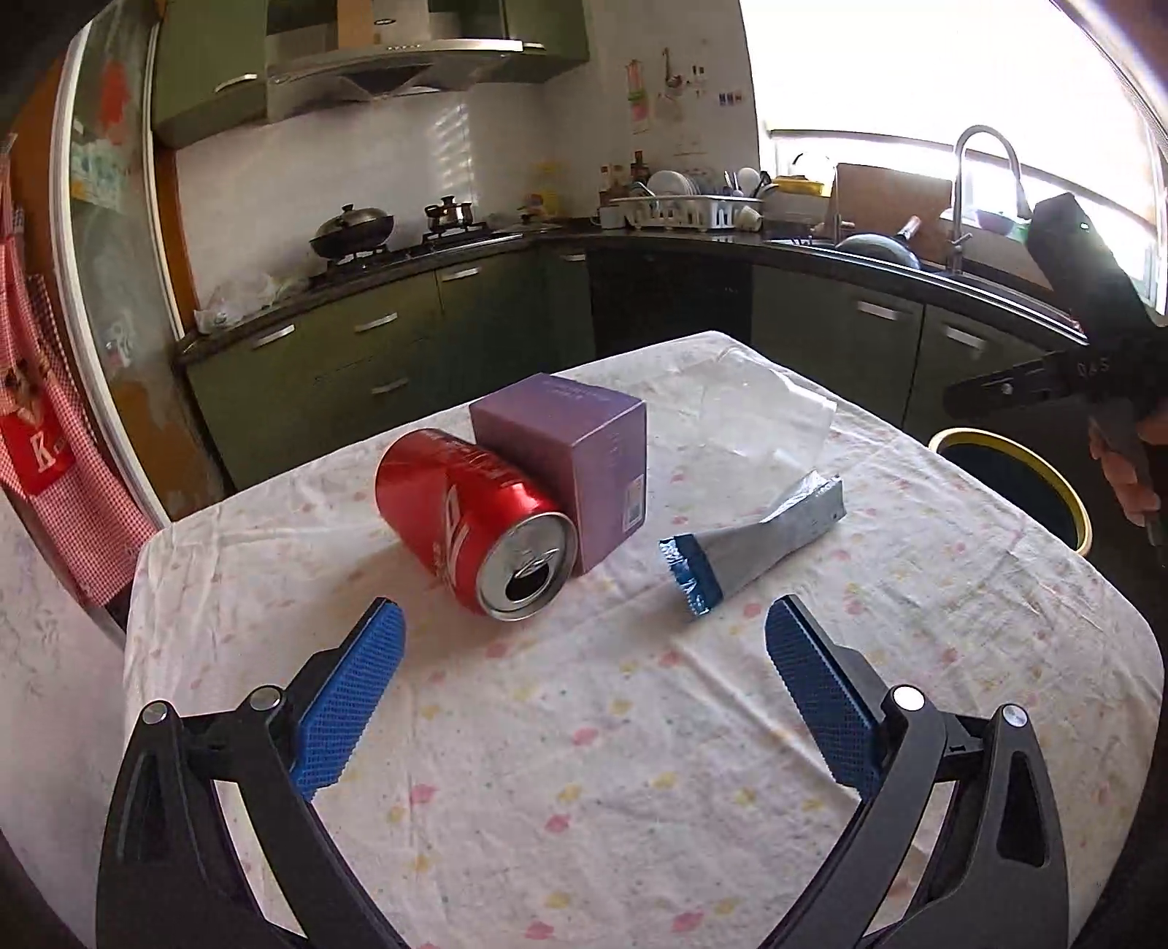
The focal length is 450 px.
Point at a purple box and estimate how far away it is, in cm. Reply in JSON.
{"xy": [577, 436], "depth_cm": 19.7}
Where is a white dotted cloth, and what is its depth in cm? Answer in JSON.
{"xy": [606, 769], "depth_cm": 14.5}
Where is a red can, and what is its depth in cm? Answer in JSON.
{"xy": [488, 531], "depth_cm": 17.9}
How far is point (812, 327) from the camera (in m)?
0.808
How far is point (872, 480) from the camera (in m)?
0.269
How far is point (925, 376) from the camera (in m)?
0.638
